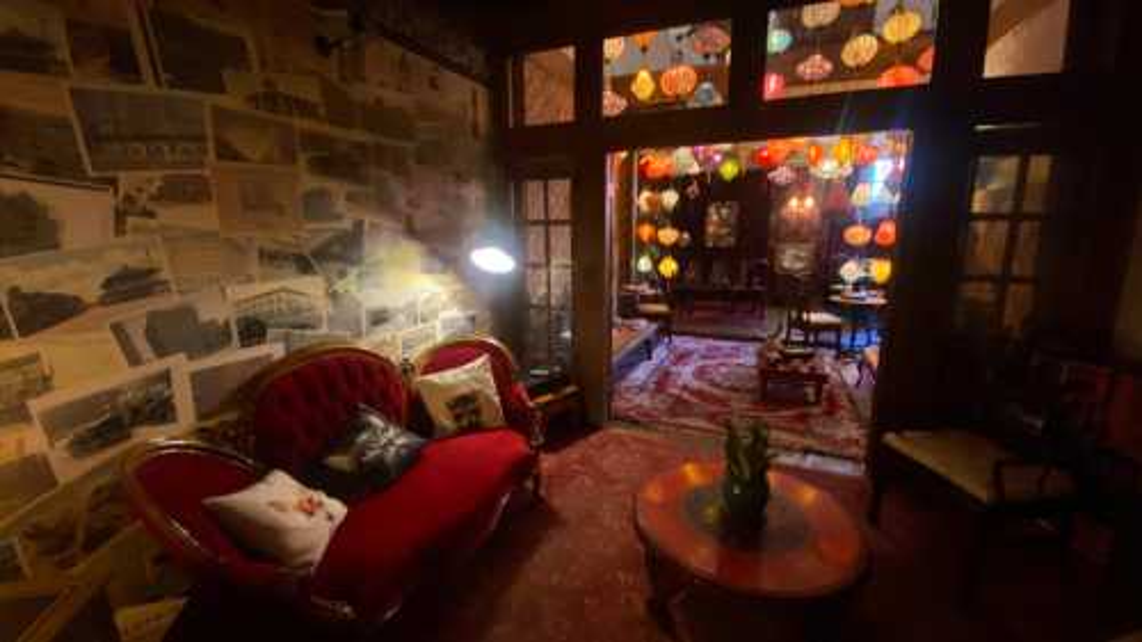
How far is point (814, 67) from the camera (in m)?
4.119
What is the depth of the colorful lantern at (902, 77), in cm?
292.0
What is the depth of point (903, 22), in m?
3.087
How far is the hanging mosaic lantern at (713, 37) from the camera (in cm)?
308.2
